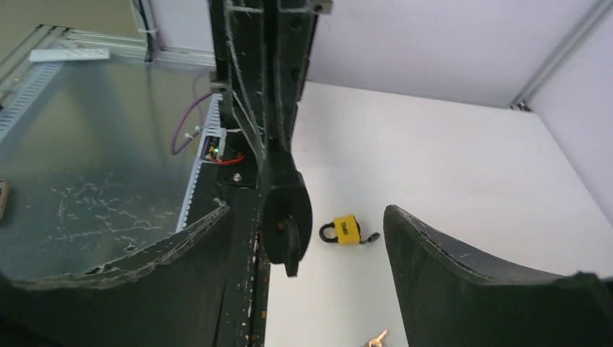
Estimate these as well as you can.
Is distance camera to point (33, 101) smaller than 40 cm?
no

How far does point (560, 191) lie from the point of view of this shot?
67.9 cm from the camera.

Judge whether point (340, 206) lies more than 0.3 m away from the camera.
yes

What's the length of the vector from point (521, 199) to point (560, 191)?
Just about 11.4 cm.

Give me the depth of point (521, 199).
That's 64.9 cm.

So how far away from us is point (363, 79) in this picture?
Somewhere near 86.0 cm.

